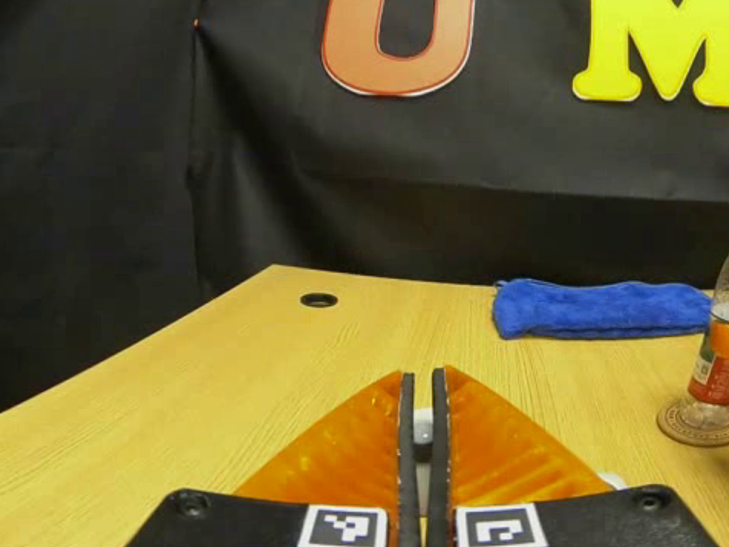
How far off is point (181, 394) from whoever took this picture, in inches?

Around 16.9in

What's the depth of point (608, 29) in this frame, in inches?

Around 23.9in

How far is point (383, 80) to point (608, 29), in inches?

Around 15.4in

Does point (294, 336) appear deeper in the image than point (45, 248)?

Nope

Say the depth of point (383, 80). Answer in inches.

Around 30.1in

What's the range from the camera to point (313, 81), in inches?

Around 31.7in

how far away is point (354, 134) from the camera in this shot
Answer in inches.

Around 31.5in

